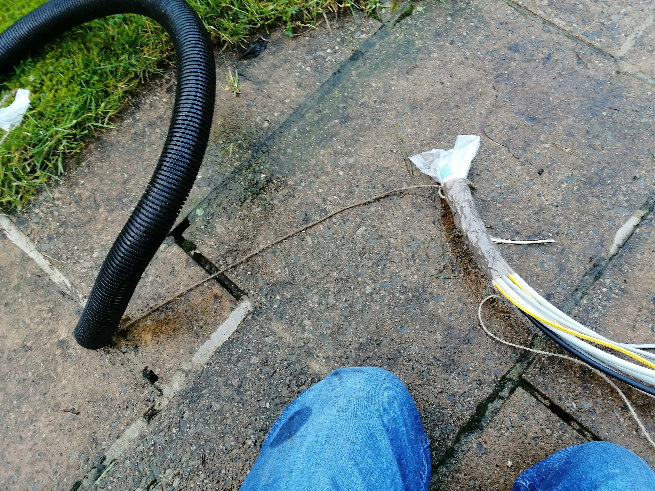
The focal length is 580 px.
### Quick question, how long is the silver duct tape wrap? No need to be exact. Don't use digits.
sixteen centimetres

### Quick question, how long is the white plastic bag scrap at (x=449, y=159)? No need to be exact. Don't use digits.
ten centimetres

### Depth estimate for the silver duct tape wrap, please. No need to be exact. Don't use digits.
eighty-seven centimetres

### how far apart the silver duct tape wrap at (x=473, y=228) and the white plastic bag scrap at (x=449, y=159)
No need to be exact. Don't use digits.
thirteen centimetres

